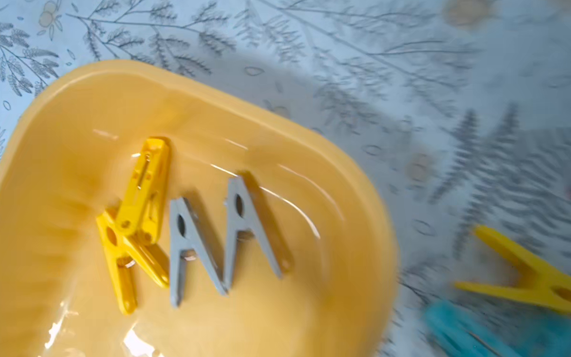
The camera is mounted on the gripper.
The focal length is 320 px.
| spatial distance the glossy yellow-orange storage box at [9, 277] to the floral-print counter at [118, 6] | 171mm |
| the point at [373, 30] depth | 200mm |
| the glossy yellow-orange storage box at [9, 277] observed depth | 132mm |
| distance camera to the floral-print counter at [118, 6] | 208mm |
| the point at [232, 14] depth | 205mm |
